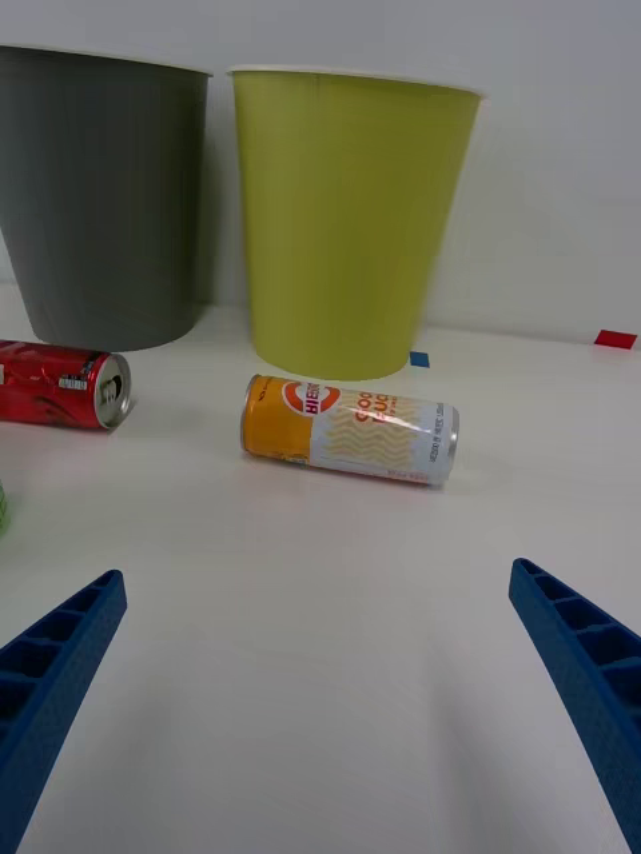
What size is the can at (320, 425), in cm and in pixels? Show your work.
Physical span: about 13.1 cm
Edge pixels: (244, 413), (456, 447)
Apparent span = sqrt((456 - 244)^2 + (447 - 413)^2) = 215 px
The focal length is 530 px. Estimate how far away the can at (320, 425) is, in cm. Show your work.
Depth = focal length * physical span / apparent span = 530 * 13.1 / 215 = 32.3 cm
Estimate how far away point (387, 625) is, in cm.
24.4
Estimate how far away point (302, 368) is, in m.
0.467
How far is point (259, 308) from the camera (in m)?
0.472
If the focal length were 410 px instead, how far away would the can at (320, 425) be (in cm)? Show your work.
Depth = focal length * physical span / apparent span = 410 * 13.1 / 215 = 25.0 cm
